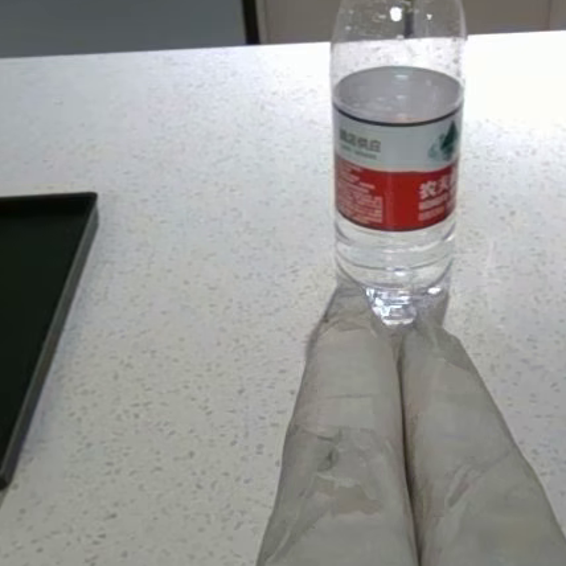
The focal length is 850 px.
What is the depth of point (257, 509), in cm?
37.0
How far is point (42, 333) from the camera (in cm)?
45.7
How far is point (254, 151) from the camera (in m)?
0.592
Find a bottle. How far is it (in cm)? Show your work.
Position in the image: (397, 48)
Endpoints: (334, 117), (460, 122)
Apparent span = sqrt((460 - 334)**2 + (122 - 117)**2) = 126 px
Actual span ~ 5.7 cm
Depth = focal length * actual span / apparent span = 850 * 5.7 / 126 = 38.5 cm
